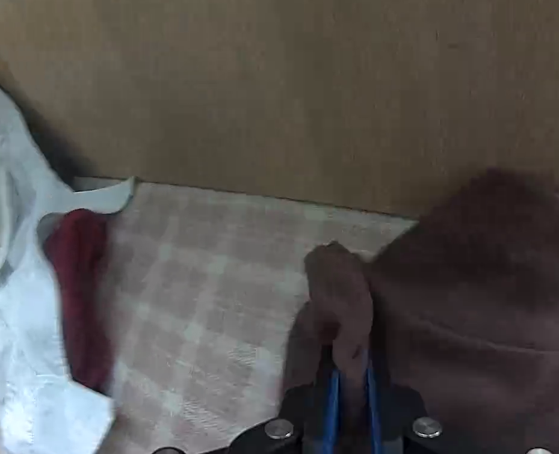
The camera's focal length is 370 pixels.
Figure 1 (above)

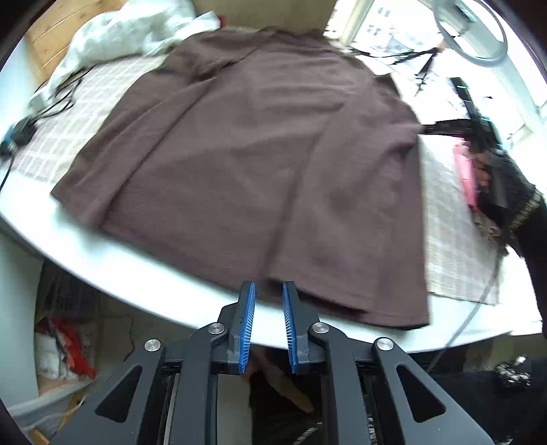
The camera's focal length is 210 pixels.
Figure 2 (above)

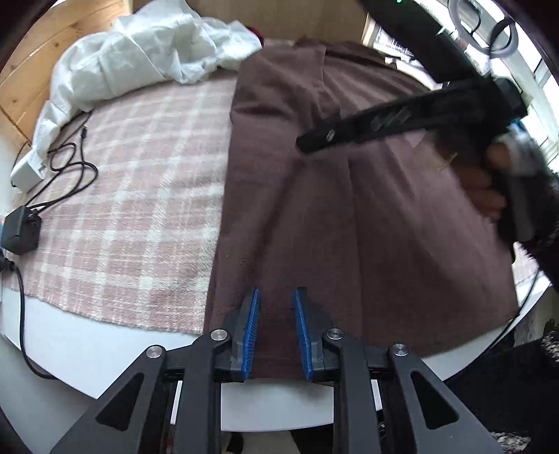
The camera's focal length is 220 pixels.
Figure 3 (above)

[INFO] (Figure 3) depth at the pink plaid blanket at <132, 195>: 17 cm
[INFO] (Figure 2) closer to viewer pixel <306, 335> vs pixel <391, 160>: pixel <306, 335>
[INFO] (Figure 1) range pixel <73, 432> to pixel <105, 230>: 14 cm
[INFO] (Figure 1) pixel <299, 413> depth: 8 cm
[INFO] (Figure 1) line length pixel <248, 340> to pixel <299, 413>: 10 cm
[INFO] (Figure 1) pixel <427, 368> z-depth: 12 cm
